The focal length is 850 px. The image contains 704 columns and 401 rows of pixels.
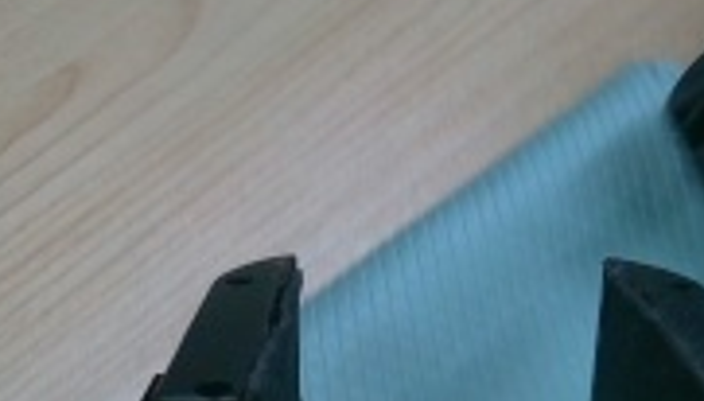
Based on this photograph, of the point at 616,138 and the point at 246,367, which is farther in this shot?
the point at 616,138

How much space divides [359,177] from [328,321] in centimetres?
3.9

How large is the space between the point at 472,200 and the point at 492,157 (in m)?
0.018

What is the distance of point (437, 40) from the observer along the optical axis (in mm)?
197

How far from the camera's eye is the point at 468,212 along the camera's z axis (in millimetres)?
156

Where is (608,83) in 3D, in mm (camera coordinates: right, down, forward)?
(54, -24, 179)

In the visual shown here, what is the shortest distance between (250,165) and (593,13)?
92 mm

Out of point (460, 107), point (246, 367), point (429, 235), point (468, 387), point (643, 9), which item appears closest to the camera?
point (246, 367)

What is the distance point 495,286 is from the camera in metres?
0.140

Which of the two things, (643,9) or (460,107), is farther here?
(643,9)

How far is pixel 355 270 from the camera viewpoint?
0.150 m

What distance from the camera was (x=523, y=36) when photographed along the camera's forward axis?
0.198 metres

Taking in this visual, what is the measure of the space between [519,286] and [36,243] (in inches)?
3.49

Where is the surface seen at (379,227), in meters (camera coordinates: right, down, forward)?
(0.005, 0.005, 0.162)

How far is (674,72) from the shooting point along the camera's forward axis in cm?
17.8

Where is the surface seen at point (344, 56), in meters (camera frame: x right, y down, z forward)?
(-0.002, -0.032, 0.192)

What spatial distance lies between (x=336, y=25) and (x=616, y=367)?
12.7cm

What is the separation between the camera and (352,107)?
0.182m

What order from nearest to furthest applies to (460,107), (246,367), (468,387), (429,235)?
1. (246,367)
2. (468,387)
3. (429,235)
4. (460,107)

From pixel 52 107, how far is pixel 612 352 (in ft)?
0.435

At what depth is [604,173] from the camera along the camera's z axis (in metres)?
0.159

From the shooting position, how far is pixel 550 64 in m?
0.192

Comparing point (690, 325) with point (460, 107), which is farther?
point (460, 107)
